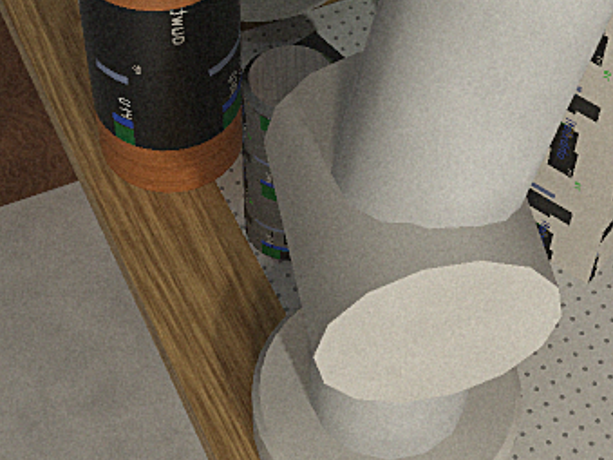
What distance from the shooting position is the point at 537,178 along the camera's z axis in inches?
32.64

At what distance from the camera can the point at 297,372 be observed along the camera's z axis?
0.79 metres

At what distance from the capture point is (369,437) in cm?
74.6

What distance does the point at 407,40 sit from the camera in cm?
54.1

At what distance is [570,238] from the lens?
846 millimetres
